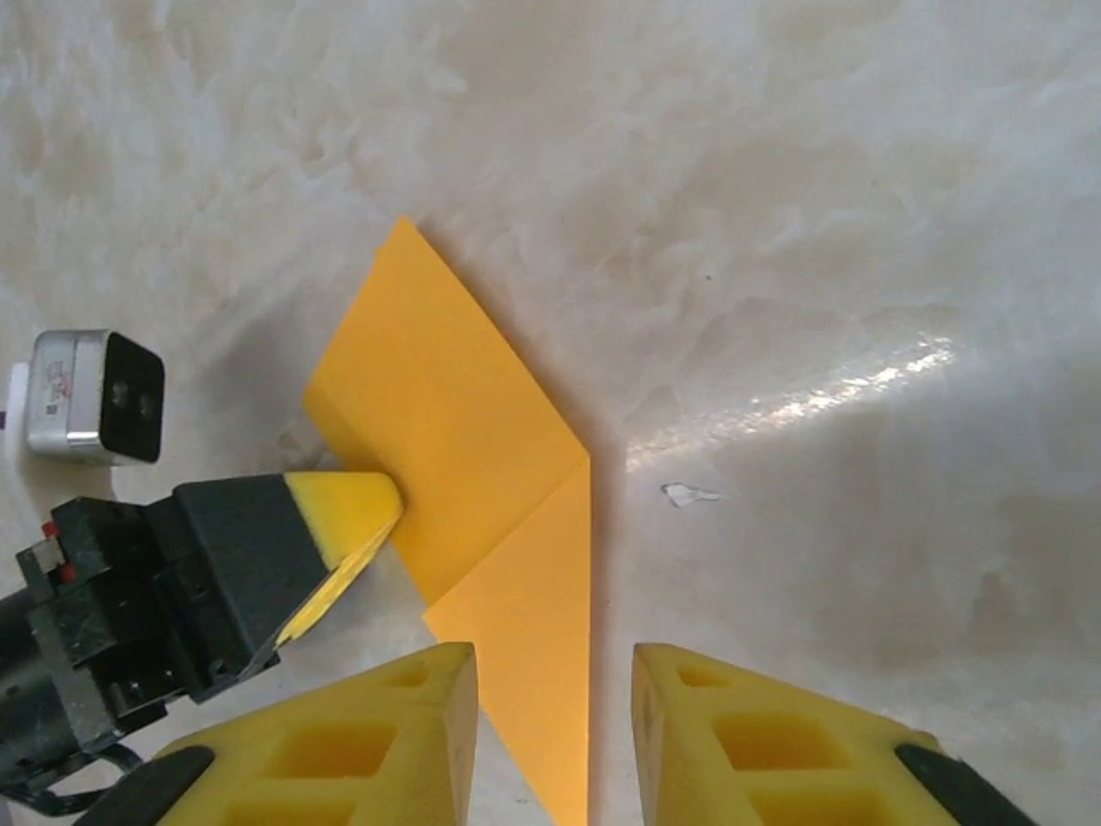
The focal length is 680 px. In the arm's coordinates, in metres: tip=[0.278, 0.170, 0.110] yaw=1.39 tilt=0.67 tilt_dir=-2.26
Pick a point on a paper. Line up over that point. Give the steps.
Paper: at (422, 396)
Where the gripper would land: (773, 510)
Offset right in the image ~ -0.122 m
Offset up in the image ~ 0.022 m
Image right, in the arm's axes = (cos(yaw), sin(yaw)) = (cos(1.39), sin(1.39)) = (0.180, 0.984)
Image up, in the arm's axes = (-sin(yaw), cos(yaw)) = (-0.984, 0.180)
Move = offset right * image right + offset up * image up = -0.122 * (0.180, 0.984) + 0.022 * (-0.984, 0.180) = (-0.044, -0.116) m
New position = tip + move = (0.278, 0.170) + (-0.044, -0.116) = (0.234, 0.054) m
Length of the move = sqrt((-0.044)**2 + (-0.116)**2) = 0.124 m
Lined up to begin with (within 0.02 m)? 0.124 >= 0.02, so no
